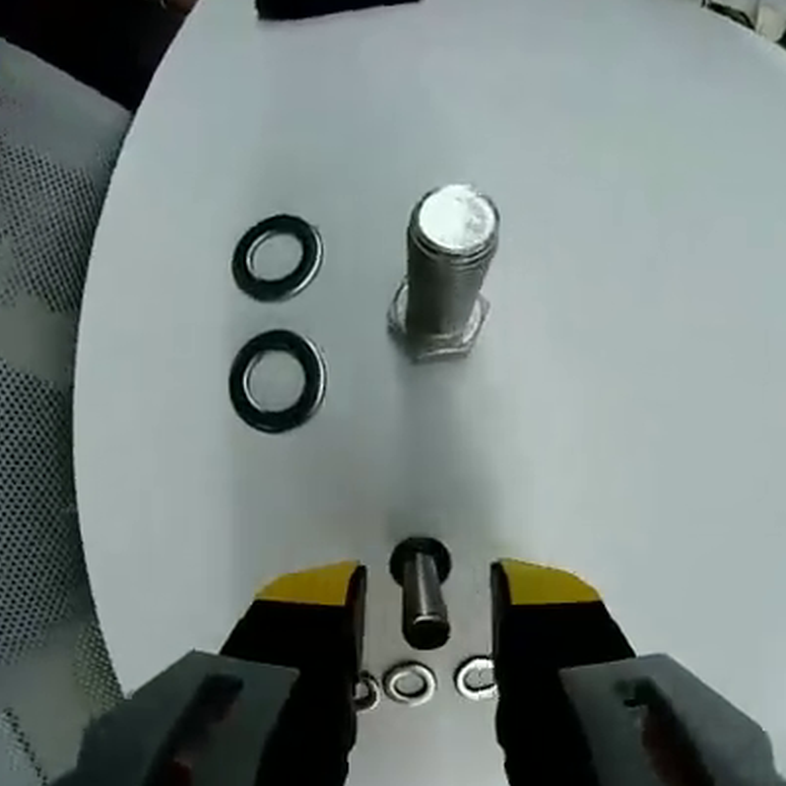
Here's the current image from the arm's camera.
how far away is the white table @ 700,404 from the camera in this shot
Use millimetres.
Approx. 139 mm
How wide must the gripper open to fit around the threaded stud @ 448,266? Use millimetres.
Approx. 17 mm
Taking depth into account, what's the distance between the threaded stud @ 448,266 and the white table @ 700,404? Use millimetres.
Approx. 128 mm
